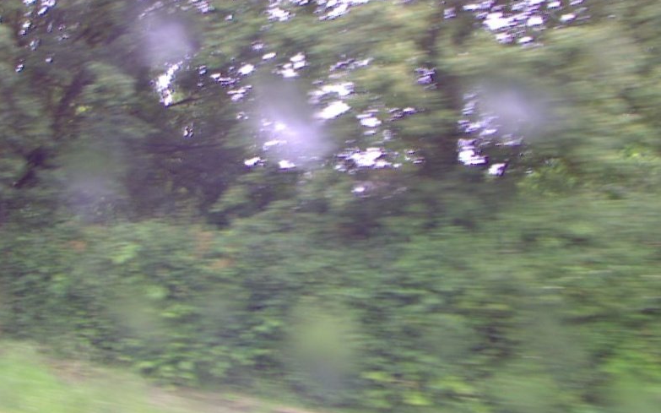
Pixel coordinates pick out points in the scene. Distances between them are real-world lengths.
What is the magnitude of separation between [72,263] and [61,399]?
4994 mm

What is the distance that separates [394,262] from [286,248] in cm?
142

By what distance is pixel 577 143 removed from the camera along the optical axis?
9820 millimetres

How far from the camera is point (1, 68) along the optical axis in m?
11.0

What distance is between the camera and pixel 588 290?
8.87 m

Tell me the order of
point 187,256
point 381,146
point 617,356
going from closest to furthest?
point 617,356 → point 381,146 → point 187,256

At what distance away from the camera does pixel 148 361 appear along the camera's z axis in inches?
442

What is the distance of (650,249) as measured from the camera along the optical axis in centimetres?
895

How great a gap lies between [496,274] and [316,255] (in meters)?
2.45

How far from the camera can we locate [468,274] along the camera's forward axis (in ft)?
32.2

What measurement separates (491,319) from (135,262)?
5038 mm

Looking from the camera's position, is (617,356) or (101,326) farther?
(101,326)

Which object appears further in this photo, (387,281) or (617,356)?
(387,281)

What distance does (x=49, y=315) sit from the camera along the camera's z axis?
12.2 meters

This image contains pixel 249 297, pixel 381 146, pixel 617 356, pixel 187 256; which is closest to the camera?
pixel 617 356

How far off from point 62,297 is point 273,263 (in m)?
3.58

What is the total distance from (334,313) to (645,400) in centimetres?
350

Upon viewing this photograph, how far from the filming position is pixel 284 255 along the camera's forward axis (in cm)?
1042

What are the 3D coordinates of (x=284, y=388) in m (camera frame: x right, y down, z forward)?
(-0.59, 2.24, 10.47)

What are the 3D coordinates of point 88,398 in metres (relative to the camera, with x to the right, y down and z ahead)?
(-2.33, 1.76, 7.69)

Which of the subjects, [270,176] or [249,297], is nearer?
[249,297]

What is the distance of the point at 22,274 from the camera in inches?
494

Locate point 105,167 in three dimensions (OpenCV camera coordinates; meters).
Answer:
(-3.57, -0.60, 12.96)
